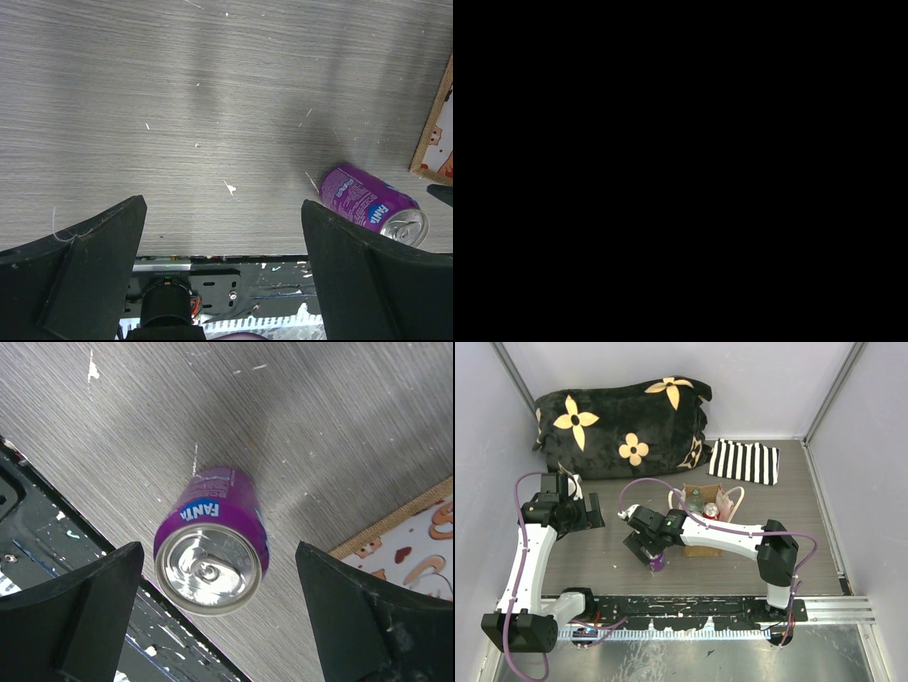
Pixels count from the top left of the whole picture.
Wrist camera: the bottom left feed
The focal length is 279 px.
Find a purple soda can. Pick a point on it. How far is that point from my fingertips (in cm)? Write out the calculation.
Where the fingertips would meet: at (218, 548), depth ~ 14.9 cm
Purple soda can: at (212, 554), depth ~ 13.6 cm
Forward = object depth - fingertip depth = 13.6 - 14.9 = -1.3 cm
Right of the fingertips ~ -0.3 cm
Down from the fingertips ~ 0.2 cm
Straight-line distance = sqrt(forward**2 + right**2 + down**2) = sqrt((-1.3)**2 + (-0.3)**2 + 0.2**2) = 1.3 cm
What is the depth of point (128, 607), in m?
0.130
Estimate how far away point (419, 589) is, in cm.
17.0
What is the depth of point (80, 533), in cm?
26.5
